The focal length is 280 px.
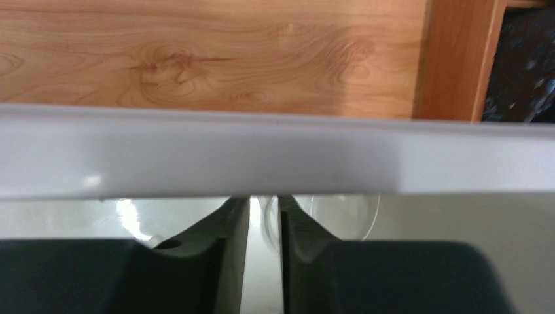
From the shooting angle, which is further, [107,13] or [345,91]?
[345,91]

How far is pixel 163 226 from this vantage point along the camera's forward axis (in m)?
0.194

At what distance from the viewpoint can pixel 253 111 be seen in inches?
7.47

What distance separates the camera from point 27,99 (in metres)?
0.161

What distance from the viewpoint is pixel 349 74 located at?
0.198m

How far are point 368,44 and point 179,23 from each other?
125mm

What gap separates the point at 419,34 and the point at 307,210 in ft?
0.494

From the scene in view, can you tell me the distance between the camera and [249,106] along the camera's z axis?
0.618ft

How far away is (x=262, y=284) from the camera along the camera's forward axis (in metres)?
0.225

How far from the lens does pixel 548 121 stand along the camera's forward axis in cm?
14.5

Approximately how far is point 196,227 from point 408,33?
195mm

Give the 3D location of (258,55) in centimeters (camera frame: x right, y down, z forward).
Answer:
(-1.0, -6.4, 18.2)

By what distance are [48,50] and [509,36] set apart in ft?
0.857

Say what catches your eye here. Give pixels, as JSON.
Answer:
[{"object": "clear glass vessel", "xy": [340, 216]}]

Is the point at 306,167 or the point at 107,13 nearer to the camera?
the point at 306,167

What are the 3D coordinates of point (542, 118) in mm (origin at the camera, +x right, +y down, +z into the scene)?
(139, -19, 145)

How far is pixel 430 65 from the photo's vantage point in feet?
0.659

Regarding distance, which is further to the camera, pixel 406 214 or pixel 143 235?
pixel 406 214
